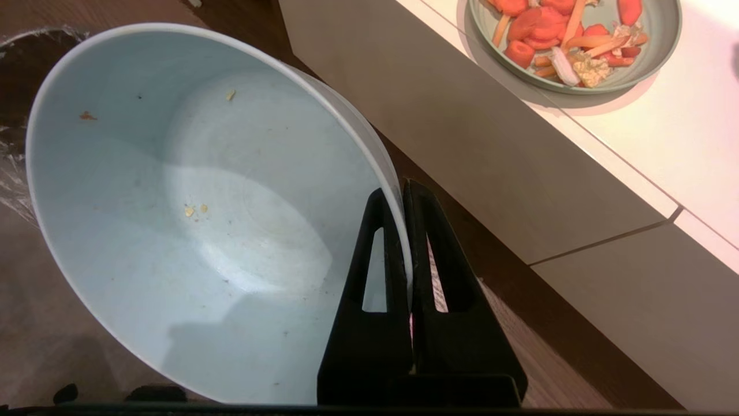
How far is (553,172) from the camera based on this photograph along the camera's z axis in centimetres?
38.4

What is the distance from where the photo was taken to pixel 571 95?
0.344m

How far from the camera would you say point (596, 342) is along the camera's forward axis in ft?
2.218

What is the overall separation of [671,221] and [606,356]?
469 millimetres

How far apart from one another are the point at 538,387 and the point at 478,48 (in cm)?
59.3

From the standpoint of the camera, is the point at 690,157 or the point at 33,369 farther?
the point at 33,369

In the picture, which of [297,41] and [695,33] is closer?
[695,33]

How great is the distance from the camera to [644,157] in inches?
12.97

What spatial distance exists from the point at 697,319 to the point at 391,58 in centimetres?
44.3

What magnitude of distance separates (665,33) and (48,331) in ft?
3.222

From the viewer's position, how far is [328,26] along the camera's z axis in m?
0.526

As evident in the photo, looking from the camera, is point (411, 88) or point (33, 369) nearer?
point (411, 88)

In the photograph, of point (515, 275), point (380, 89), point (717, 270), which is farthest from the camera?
point (515, 275)

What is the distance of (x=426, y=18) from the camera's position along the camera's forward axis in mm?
368

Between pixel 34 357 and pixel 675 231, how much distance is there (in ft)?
3.076

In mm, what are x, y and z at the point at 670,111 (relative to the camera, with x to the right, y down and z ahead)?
(281, -92, 343)

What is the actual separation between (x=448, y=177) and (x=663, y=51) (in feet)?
0.998

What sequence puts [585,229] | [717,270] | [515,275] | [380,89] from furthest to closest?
[515,275]
[380,89]
[585,229]
[717,270]

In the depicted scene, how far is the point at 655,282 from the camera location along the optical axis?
388 mm

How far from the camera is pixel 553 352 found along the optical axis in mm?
673

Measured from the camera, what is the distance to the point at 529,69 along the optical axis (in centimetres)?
34.4

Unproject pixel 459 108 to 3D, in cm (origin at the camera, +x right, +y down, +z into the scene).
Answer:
(10.4, -11.7, 43.0)

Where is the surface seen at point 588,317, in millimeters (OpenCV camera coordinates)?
(338, 166, 572)
